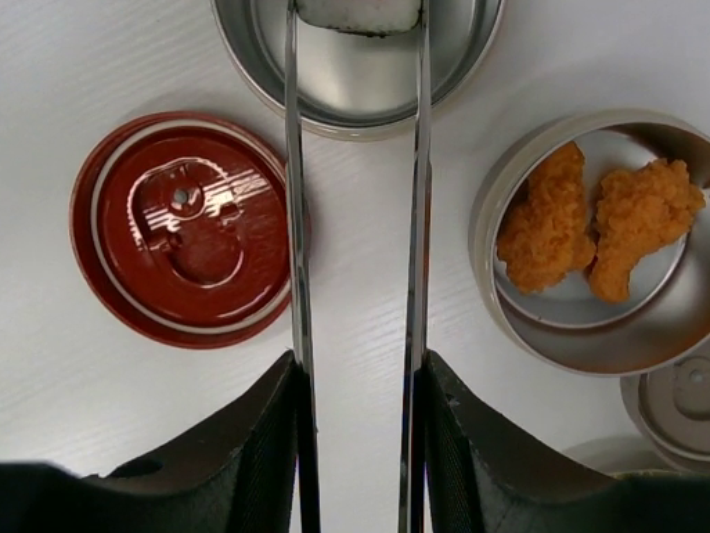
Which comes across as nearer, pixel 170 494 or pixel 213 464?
pixel 170 494

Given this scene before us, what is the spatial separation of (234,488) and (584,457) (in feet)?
0.941

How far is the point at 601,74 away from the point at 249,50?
15.9cm

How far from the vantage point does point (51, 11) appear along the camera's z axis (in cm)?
26.0

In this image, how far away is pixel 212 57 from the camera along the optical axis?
26.0 cm

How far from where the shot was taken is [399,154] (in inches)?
10.44

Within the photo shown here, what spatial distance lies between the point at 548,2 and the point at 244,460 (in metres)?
0.245

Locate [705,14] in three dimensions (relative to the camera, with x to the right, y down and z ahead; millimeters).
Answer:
(158, -114, 240)

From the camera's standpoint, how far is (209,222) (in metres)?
0.277

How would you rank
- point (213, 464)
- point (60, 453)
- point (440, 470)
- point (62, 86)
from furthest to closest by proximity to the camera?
point (60, 453) > point (62, 86) > point (440, 470) > point (213, 464)

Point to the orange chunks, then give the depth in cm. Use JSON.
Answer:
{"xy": [545, 224], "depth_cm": 22.9}

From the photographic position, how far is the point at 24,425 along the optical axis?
1.053 feet

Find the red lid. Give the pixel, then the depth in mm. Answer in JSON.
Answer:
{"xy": [190, 231], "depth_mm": 279}

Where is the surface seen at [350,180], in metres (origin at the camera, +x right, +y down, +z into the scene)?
(-0.002, -0.042, 0.270)

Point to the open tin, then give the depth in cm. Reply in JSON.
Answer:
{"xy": [348, 86], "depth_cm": 25.6}

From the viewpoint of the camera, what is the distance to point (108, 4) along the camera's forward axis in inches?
10.14

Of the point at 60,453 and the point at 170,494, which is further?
the point at 60,453

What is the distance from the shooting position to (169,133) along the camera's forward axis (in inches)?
10.30

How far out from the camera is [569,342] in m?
0.265

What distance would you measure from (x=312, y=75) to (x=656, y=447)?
0.869 feet
